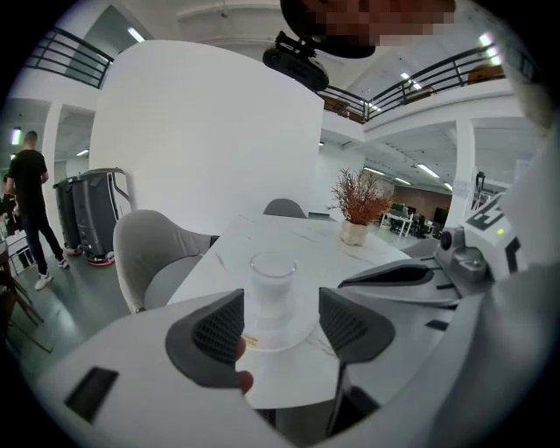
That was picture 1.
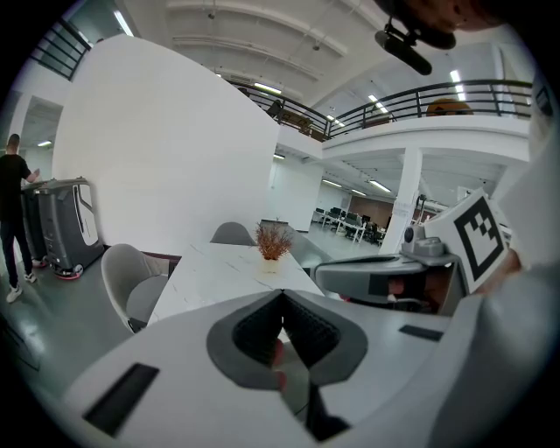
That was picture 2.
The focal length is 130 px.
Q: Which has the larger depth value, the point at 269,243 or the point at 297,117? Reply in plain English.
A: I'd go with the point at 297,117.
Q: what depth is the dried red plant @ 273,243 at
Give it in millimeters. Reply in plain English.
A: Estimated at 630 millimetres.
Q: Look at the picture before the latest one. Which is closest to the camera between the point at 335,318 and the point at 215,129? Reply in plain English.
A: The point at 335,318, it seems.
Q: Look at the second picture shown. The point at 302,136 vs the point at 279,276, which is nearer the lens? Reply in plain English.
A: That's the point at 279,276.
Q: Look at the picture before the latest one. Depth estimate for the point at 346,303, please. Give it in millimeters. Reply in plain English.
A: 63 millimetres or so.
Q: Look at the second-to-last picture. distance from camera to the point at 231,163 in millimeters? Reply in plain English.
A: I'd estimate 1381 millimetres.
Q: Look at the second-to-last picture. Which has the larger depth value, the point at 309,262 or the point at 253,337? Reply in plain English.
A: the point at 309,262
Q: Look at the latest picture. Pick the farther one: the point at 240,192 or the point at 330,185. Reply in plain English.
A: Farther: the point at 330,185
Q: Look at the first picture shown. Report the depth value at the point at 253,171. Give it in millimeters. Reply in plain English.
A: The point at 253,171 sits about 1418 millimetres away.
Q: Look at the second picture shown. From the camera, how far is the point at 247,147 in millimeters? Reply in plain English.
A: 1472 millimetres from the camera.
